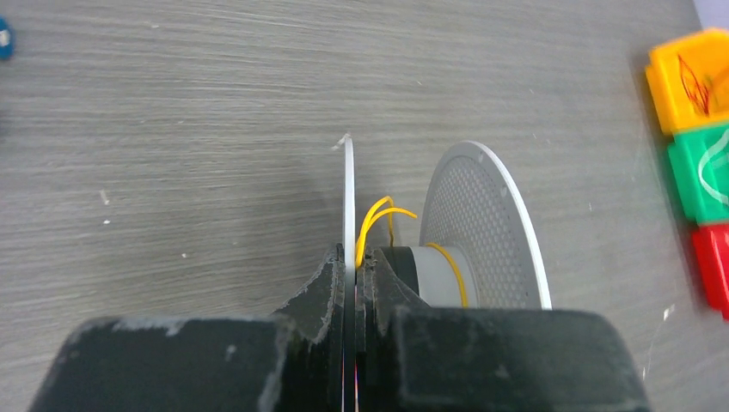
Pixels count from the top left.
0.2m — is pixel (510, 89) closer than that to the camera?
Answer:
no
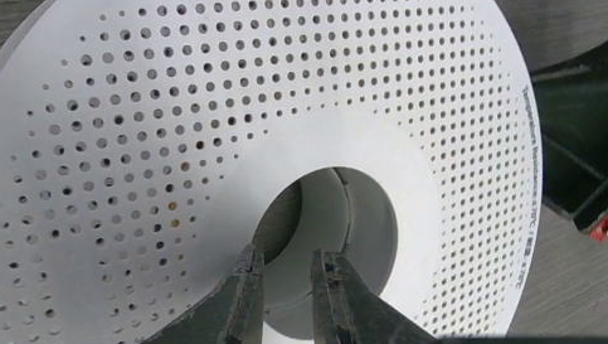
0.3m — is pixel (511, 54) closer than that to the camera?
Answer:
yes
